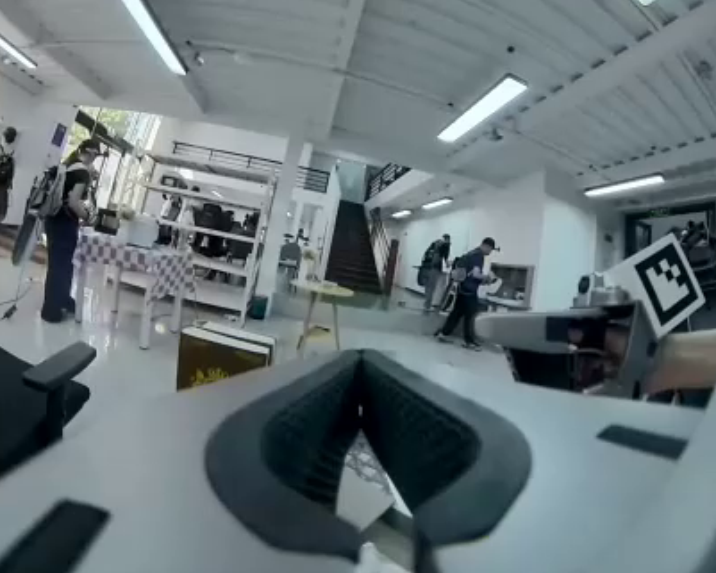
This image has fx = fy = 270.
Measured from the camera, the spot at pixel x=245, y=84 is 8 feet away.
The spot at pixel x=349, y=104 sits 9 feet from the camera.
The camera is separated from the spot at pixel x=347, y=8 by 4 feet.
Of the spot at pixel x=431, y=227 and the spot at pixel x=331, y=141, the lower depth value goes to the spot at pixel x=331, y=141.
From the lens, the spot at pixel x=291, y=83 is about 8 feet away.
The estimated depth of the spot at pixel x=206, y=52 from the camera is 6 feet.
